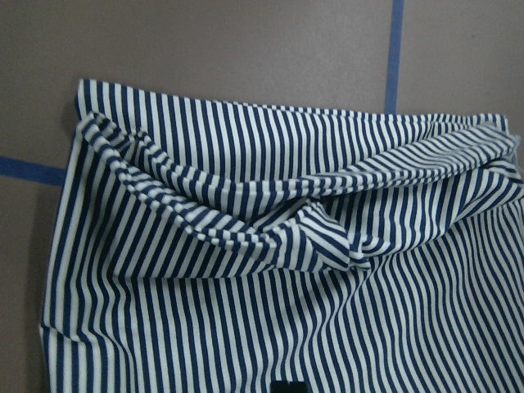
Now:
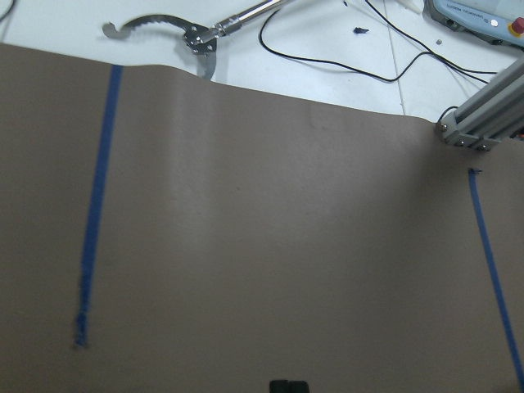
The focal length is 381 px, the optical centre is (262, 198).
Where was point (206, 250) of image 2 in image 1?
out of view
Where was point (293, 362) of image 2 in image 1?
out of view
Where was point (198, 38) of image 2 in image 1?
out of view
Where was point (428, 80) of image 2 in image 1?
out of view
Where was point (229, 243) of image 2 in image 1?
out of view
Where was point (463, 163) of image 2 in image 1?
out of view
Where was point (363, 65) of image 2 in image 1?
out of view
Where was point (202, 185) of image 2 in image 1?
out of view
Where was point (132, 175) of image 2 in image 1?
out of view
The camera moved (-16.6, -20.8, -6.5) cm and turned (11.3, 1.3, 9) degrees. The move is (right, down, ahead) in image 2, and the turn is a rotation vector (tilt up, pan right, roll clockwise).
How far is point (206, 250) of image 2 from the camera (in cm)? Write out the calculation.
Match in image 1: out of view, so can't triangulate
Depth by eye ≈ 32.8 cm
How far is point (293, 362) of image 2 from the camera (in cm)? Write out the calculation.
Match in image 1: out of view, so can't triangulate
Depth by eye ≈ 31.2 cm
